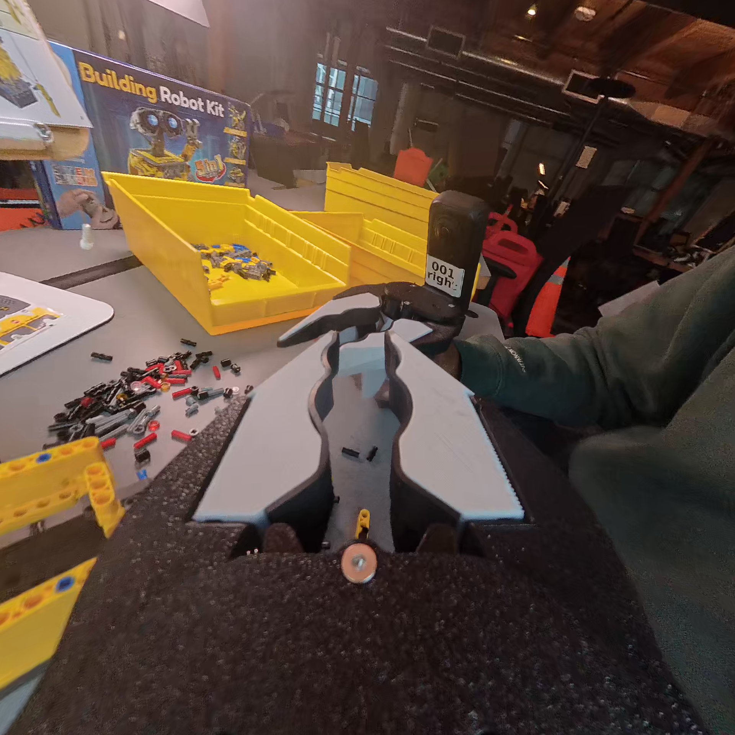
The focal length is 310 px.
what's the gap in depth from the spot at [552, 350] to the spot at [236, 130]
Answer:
Roughly 21.4 centimeters farther from the camera.
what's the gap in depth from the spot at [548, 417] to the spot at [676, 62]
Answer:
Roughly 374.0 centimeters farther from the camera.
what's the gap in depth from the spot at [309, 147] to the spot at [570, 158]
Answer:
Roughly 289.8 centimeters farther from the camera.
